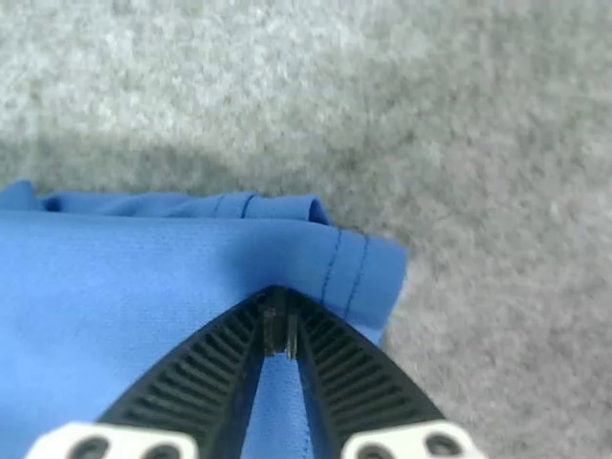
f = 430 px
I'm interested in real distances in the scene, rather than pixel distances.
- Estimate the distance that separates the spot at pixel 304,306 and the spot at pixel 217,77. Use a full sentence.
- The vector from the spot at pixel 304,306 to the spot at pixel 217,77 has a length of 6.9 centimeters.
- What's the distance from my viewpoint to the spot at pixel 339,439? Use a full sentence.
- The distance between the lens and the spot at pixel 339,439 is 7.9 centimeters.
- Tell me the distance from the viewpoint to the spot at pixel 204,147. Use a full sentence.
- The estimated depth of the spot at pixel 204,147 from the camera is 12.7 centimeters.
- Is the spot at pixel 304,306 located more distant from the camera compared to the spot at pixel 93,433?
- Yes
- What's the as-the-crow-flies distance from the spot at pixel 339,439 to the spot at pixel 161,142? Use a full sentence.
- The Euclidean distance from the spot at pixel 339,439 to the spot at pixel 161,142 measures 9.4 centimeters.
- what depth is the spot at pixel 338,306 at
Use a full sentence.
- In this image, the depth of the spot at pixel 338,306 is roughly 12.3 centimeters.
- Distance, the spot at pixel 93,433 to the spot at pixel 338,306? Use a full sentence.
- The direct distance between the spot at pixel 93,433 and the spot at pixel 338,306 works out to 6.8 centimeters.
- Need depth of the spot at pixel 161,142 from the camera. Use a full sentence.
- The spot at pixel 161,142 lies at roughly 12.7 centimeters from the camera.
